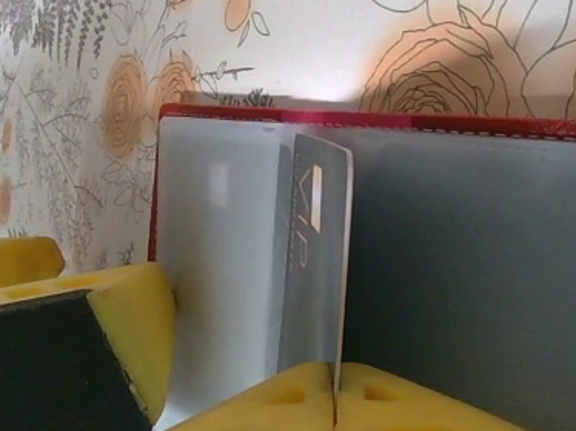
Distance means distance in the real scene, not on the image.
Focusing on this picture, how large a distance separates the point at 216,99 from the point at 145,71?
0.051m

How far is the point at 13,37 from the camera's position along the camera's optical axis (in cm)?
36.2

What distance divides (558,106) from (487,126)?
1.1cm

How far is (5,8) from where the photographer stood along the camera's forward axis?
38.2 cm

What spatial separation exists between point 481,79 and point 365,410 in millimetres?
58

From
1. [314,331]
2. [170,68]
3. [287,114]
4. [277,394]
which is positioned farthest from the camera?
[170,68]

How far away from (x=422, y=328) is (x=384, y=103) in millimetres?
46

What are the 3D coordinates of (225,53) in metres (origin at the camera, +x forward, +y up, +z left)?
(0.168, 0.046, 0.018)

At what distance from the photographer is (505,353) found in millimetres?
86

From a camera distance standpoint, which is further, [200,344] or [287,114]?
[200,344]

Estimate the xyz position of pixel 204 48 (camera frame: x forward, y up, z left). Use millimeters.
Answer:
(178, 50, 25)

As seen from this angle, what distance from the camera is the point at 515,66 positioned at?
95 millimetres

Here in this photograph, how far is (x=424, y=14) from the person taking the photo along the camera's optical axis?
0.111 meters

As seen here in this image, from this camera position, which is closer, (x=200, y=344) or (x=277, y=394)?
(x=277, y=394)

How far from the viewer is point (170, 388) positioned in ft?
0.550

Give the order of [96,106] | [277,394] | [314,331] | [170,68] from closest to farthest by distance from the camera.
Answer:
1. [277,394]
2. [314,331]
3. [170,68]
4. [96,106]

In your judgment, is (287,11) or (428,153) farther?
(287,11)

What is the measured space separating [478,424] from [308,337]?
0.042 metres

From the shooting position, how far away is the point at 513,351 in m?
0.085

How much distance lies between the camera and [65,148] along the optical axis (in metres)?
0.277

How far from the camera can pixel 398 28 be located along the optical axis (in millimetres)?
116

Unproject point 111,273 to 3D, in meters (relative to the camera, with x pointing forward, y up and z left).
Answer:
(0.154, -0.014, 0.043)

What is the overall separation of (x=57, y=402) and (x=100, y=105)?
0.144 metres
